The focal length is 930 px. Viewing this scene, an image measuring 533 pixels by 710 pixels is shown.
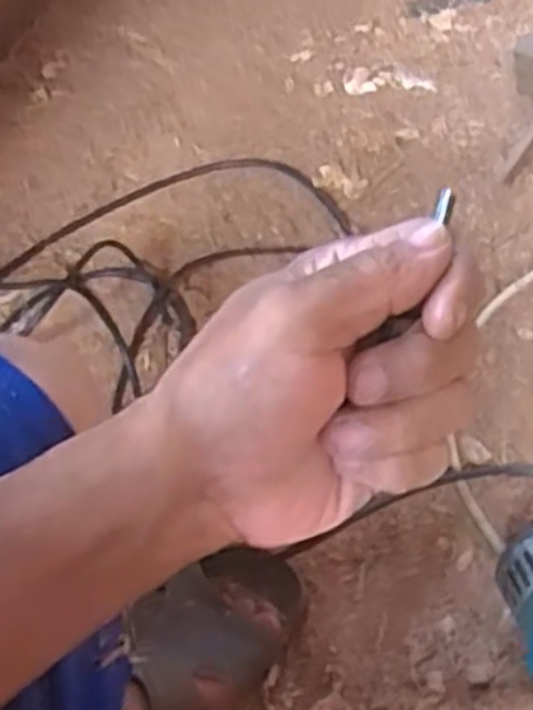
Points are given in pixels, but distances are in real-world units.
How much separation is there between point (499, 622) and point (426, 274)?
21.99 inches

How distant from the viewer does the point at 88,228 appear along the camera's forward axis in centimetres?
102.9

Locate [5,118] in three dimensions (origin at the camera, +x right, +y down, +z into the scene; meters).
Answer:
(-0.279, -0.260, 1.055)

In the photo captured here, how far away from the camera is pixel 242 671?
0.780m

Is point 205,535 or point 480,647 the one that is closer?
point 205,535

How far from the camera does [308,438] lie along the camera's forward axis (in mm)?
300

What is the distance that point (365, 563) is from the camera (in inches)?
32.33

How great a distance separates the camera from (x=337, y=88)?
1.124 m

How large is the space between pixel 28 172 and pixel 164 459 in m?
0.809

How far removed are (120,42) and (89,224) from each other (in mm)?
246

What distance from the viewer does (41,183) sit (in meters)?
1.039

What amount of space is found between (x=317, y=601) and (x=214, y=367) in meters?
0.564

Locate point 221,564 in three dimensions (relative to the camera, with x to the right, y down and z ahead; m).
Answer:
(-0.034, 0.176, 0.824)

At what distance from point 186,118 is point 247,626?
0.595m

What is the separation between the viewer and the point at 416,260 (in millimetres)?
298

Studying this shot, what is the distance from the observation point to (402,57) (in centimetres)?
115.0

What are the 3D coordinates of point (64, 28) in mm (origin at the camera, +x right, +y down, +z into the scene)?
(-231, -381, 1105)

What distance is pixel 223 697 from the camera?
765 mm

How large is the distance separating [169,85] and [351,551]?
607mm

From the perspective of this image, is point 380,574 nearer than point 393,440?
No
